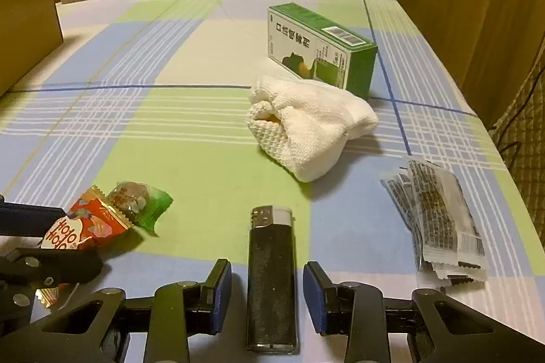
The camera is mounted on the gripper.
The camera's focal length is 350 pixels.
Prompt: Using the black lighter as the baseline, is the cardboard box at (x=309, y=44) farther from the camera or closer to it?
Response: farther

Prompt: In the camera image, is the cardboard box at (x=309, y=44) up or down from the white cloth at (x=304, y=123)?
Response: up

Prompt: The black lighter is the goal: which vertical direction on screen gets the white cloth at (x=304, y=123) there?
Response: down

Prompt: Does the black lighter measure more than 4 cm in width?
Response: no

